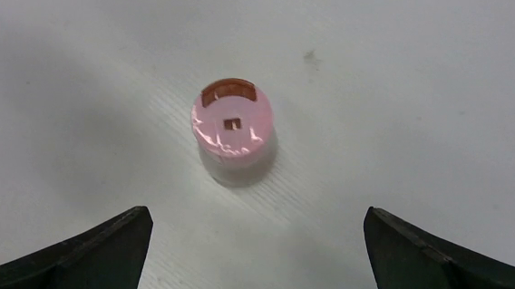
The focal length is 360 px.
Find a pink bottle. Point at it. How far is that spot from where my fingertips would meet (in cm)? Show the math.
Where the fingertips would meet: pixel (255, 214), depth ≈ 14.9 cm
Pink bottle: pixel (233, 129), depth ≈ 19.9 cm
Forward = object depth - fingertip depth = 19.9 - 14.9 = 5.0 cm
Right of the fingertips ≈ -1.2 cm
Down from the fingertips ≈ -4.0 cm
Distance = sqrt(forward^2 + right^2 + down^2) = sqrt(5.0^2 + (-1.2)^2 + (-4.0)^2) = 6.5 cm
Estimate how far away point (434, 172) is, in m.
0.305
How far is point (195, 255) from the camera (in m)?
0.293
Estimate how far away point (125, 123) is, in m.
0.308
